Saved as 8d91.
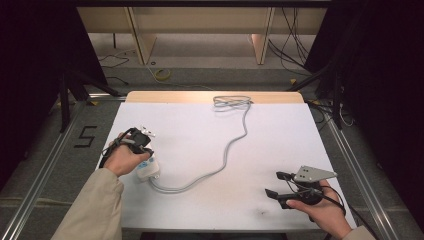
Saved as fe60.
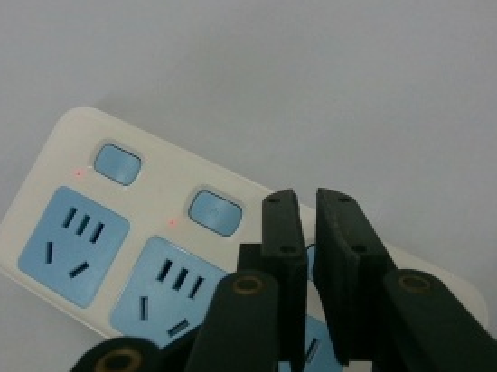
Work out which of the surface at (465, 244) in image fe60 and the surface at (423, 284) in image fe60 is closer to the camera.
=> surface at (423, 284) in image fe60
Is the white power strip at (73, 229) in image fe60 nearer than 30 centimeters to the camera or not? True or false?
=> True
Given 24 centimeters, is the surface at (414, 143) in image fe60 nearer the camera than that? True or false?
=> True
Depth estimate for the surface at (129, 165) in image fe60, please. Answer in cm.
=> 14.9
